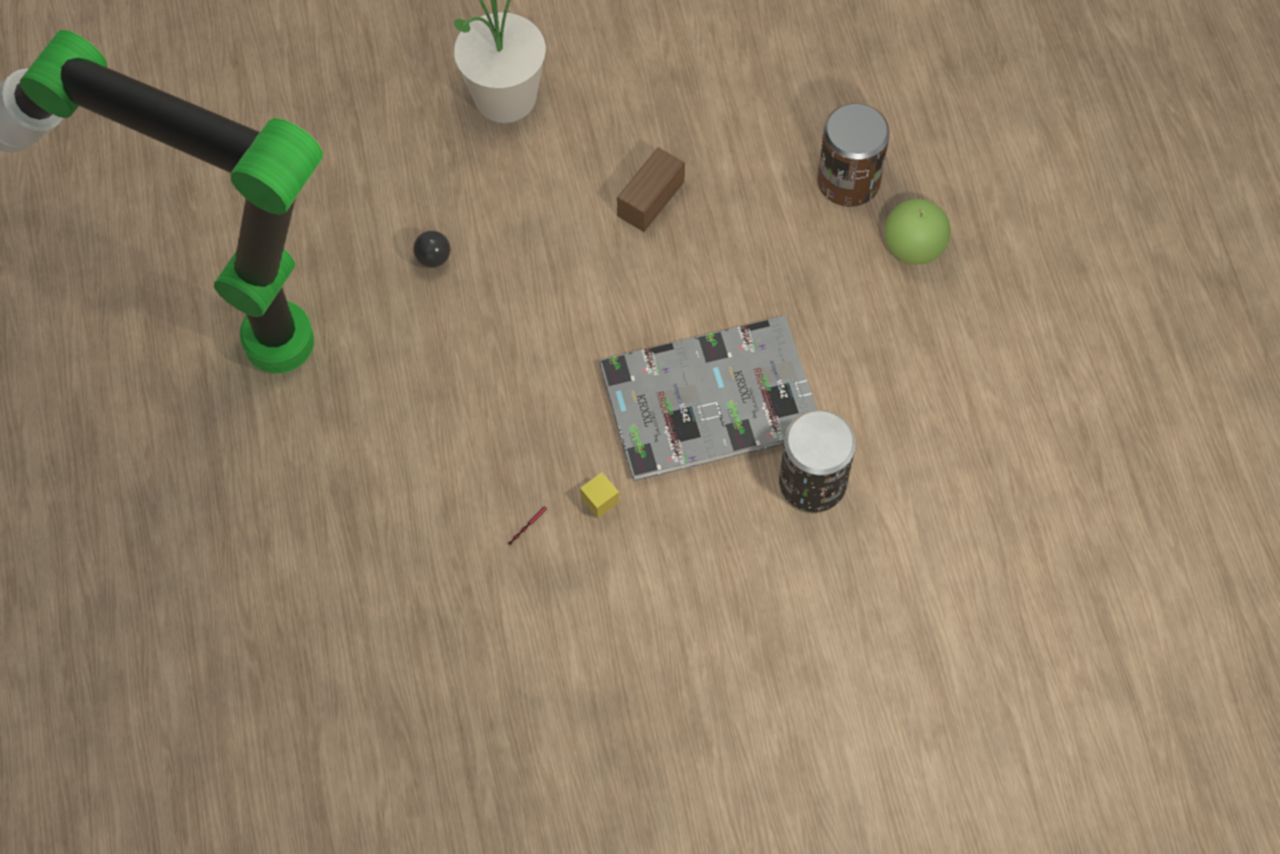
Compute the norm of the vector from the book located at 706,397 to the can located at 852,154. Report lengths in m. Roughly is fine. about 0.3 m
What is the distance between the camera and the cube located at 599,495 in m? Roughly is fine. about 2.2 m
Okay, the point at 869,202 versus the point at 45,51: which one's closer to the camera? the point at 45,51
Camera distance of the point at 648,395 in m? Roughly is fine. about 2.2 m
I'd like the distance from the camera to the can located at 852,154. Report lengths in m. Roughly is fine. about 2.2 m
